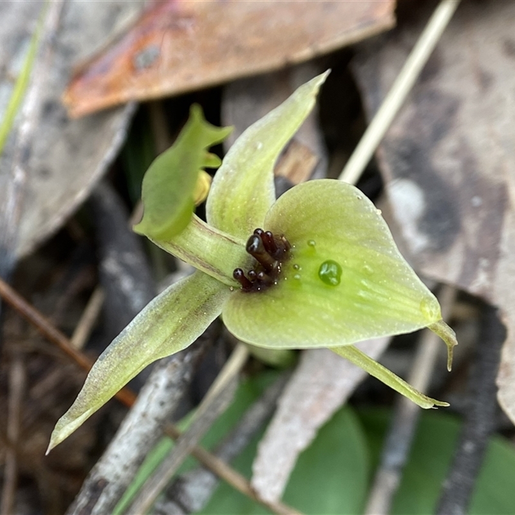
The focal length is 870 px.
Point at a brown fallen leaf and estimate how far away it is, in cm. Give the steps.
Position in the image: (305, 412)
Edges: (255, 488), (369, 340)
Apparent span = sqrt((369 - 255)^2 + (488 - 340)^2) = 187 px
True span ≈ 2.0 cm
Distance = focal length * true span / apparent span = 870 * 2.0 / 187 = 9.3 cm
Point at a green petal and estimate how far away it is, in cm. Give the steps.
Position in the image: (345, 261)
Edges: (225, 305), (403, 259)
Apparent span = sqrt((403 - 225)^2 + (305 - 259)^2) = 184 px
True span ≈ 1.4 cm
Distance = focal length * true span / apparent span = 870 * 1.4 / 184 = 6.6 cm
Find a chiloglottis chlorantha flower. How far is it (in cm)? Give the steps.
Position in the image: (264, 260)
Edges: (100, 356), (396, 250)
Apparent span = sqrt((396 - 100)^2 + (356 - 250)^2) = 314 px
True span ≈ 2.4 cm
Distance = focal length * true span / apparent span = 870 * 2.4 / 314 = 6.6 cm
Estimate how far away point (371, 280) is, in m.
0.07
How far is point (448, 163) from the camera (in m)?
0.09
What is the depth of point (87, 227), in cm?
11.5
